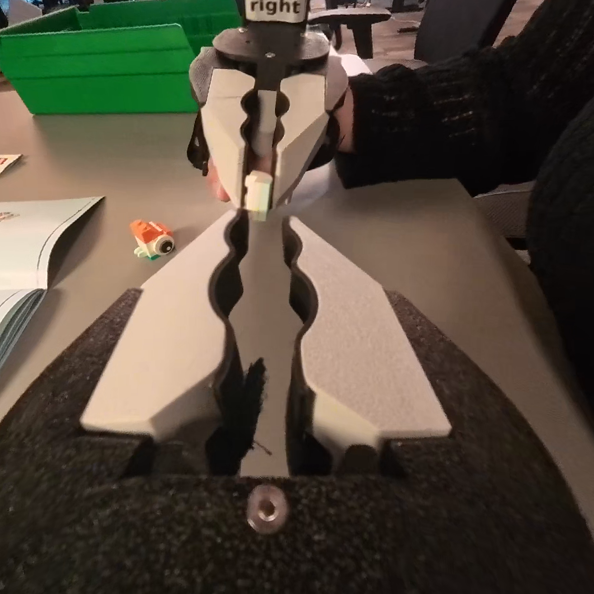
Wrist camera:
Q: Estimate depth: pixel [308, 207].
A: Approximately 11.6 in.
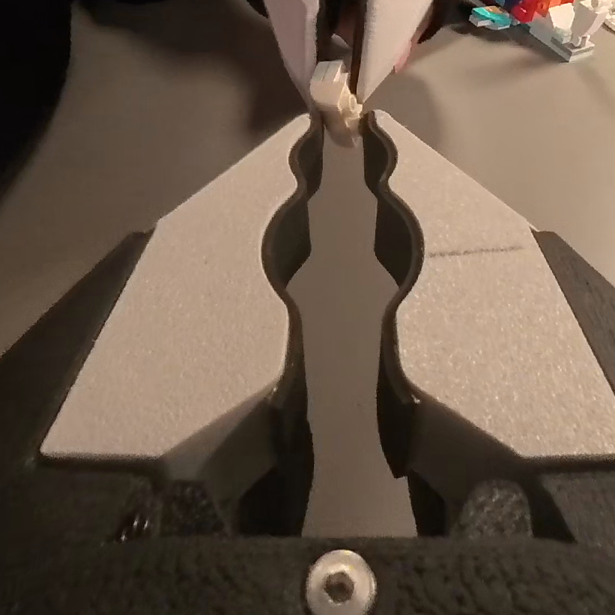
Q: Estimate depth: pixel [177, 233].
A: Approximately 3.8 in.
